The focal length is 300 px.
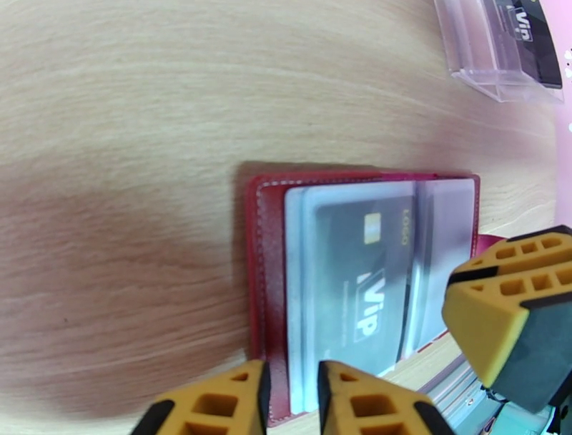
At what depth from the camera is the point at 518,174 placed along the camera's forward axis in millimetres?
227

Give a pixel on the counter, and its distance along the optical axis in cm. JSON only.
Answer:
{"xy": [143, 144], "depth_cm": 7.6}

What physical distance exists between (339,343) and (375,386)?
0.04 m

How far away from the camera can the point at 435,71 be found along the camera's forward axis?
136mm

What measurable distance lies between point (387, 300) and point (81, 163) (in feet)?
0.41

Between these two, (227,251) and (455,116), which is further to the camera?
(455,116)

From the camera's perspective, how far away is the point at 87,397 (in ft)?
0.24

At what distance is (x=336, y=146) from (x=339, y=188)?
19 mm

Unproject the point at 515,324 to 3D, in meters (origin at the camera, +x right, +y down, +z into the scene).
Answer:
(0.070, 0.031, 0.067)

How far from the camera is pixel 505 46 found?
5.49 inches

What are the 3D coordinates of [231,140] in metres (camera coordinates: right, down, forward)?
(-0.017, -0.025, 0.089)

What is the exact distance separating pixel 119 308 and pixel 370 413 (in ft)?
0.27

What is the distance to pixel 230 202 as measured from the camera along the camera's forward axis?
3.65 inches

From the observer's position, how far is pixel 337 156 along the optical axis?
0.11 m

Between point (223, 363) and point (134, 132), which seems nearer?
point (134, 132)

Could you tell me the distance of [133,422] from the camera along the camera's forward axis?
0.08m

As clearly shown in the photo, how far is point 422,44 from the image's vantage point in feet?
0.42

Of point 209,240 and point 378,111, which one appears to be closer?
point 209,240

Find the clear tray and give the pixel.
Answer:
(472, 51)
